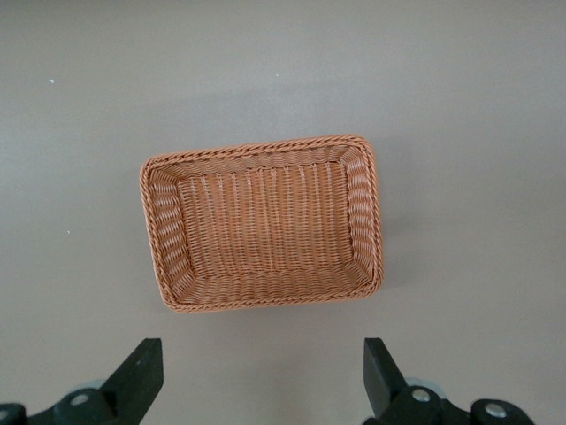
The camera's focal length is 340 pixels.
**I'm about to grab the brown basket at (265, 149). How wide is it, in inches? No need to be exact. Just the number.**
10

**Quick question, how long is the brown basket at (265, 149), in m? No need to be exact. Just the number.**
0.34

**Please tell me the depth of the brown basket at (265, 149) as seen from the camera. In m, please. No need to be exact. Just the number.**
0.49

